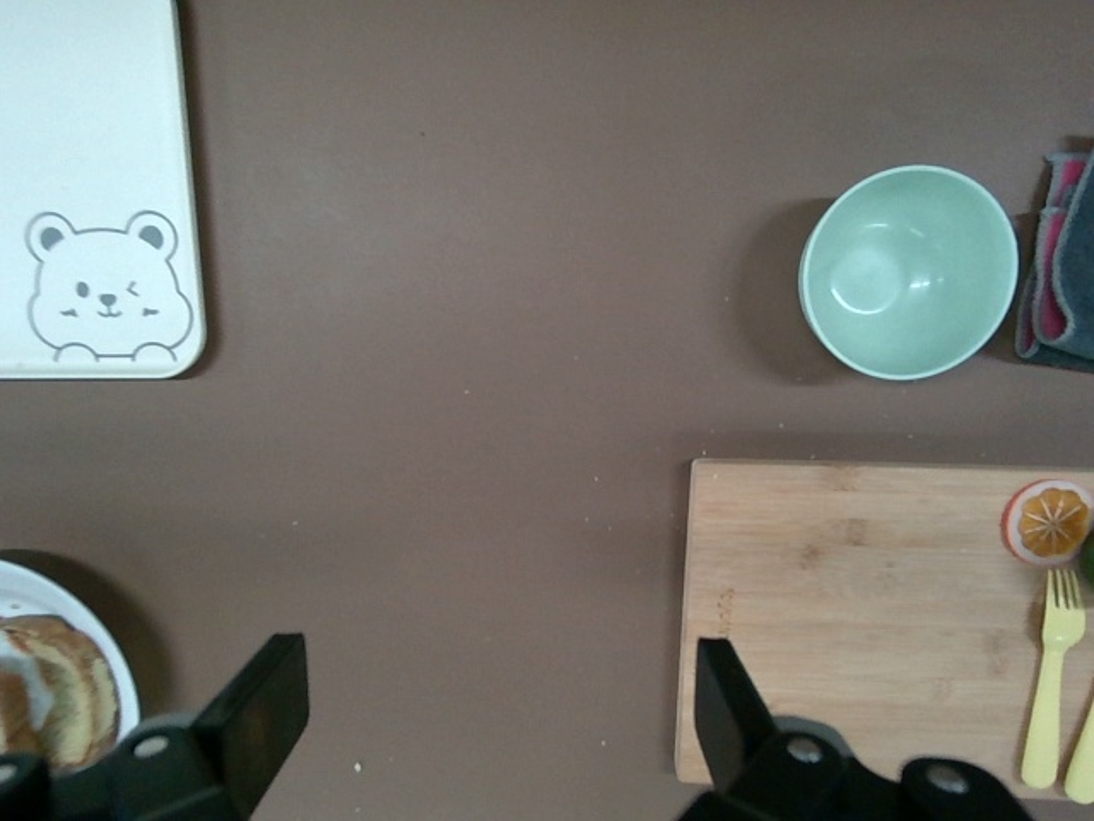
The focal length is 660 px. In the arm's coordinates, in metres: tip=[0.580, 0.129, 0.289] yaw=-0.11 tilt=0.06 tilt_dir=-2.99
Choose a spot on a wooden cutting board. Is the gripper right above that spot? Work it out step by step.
Wooden cutting board: at (872, 597)
Where the gripper would land: (556, 444)
Gap right in the picture: about 0.214 m
Gap up in the picture: about -0.103 m
Picture right, in the arm's axes = (cos(yaw), sin(yaw)) = (cos(-0.11), sin(-0.11)) = (0.994, -0.110)
Picture up, in the arm's axes = (-sin(yaw), cos(yaw)) = (0.110, 0.994)
Move = gap right * picture right + gap up * picture up = 0.214 * (0.994, -0.110) + (-0.103) * (0.110, 0.994) = (0.201, -0.126) m
Target = tip + move = (0.580, 0.129) + (0.201, -0.126) = (0.781, 0.003) m
Distance to move = sqrt(0.201^2 + (-0.126)^2) = 0.237 m
Lined up (within 0.02 m)? 0.237 >= 0.02, so no
